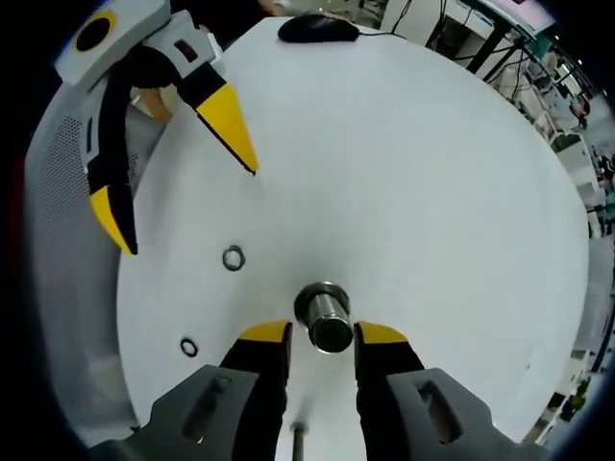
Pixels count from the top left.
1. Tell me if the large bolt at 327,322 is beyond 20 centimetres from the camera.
No.
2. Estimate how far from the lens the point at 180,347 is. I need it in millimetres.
134 millimetres.
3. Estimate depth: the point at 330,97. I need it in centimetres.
16.6 centimetres.
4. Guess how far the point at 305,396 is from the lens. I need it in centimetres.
13.2 centimetres.
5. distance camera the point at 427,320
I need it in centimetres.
14.3 centimetres.
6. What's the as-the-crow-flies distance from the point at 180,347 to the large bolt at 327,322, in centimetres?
15.2 centimetres.
